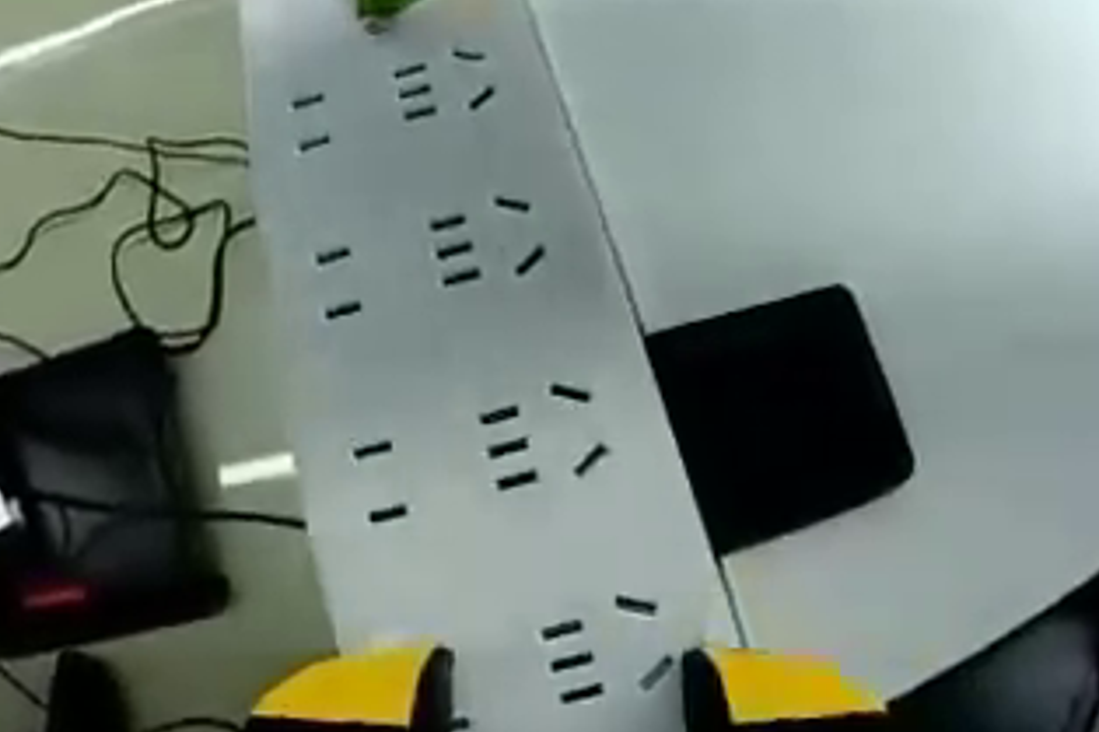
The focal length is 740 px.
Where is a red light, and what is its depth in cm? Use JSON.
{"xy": [54, 597], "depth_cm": 71.1}
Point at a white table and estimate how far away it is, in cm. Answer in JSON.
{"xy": [1030, 68], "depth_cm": 21.1}
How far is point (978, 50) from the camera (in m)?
0.210
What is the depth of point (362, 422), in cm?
13.8
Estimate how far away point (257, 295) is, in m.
0.939
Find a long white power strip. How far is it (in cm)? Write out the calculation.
Position in the image: (463, 390)
Endpoints: (293, 425), (636, 315)
Apparent size = √((636 − 293)² + (425 − 315)²) = 360 px
Real size ≈ 7.2 cm
Depth = focal length × real size ÷ apparent size = 740 × 7.2 ÷ 360 = 14.8 cm
